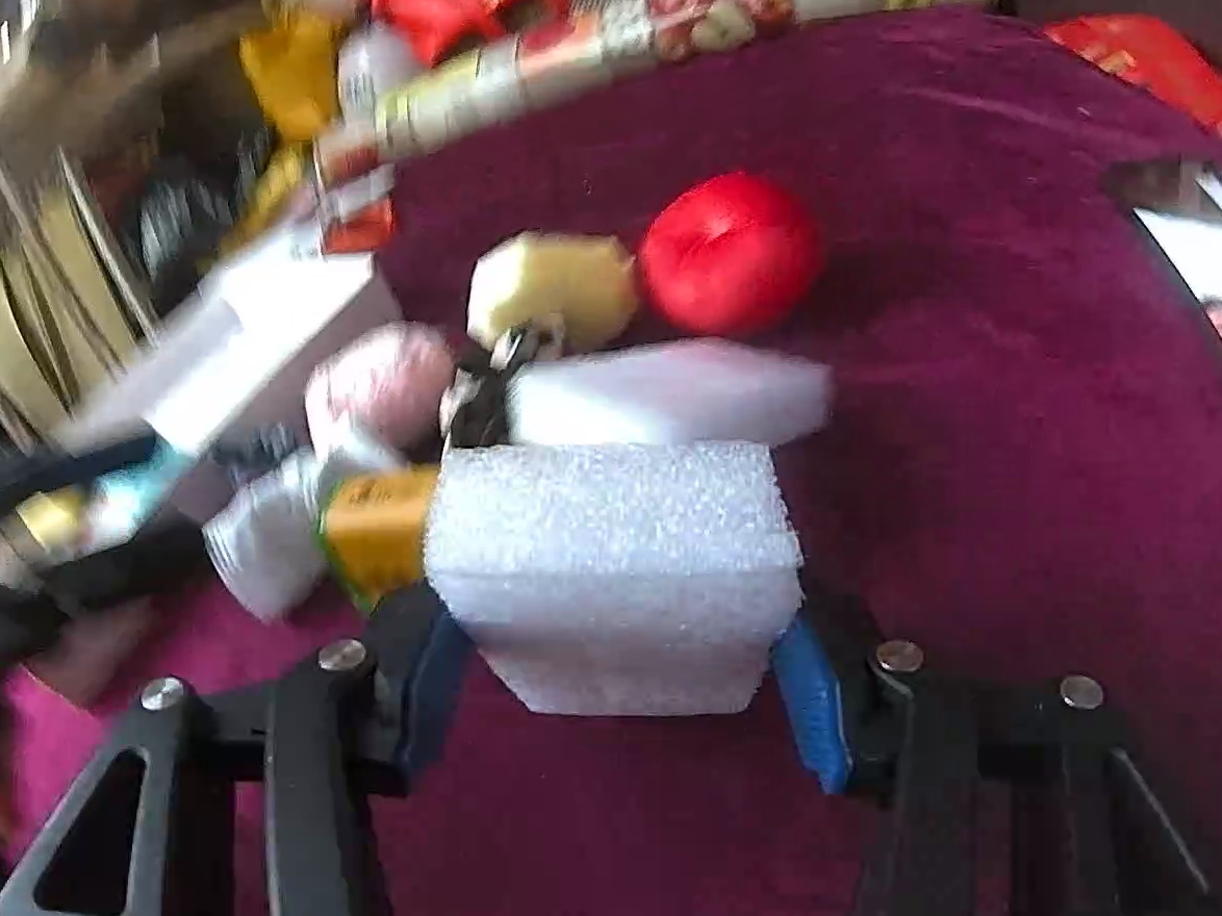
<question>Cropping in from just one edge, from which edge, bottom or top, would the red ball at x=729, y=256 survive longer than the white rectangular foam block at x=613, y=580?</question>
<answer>bottom</answer>
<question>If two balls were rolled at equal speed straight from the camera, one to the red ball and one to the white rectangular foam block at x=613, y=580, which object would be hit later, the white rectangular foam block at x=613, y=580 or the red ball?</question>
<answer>the red ball</answer>
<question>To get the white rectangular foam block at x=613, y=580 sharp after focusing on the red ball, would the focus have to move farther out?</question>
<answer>no</answer>
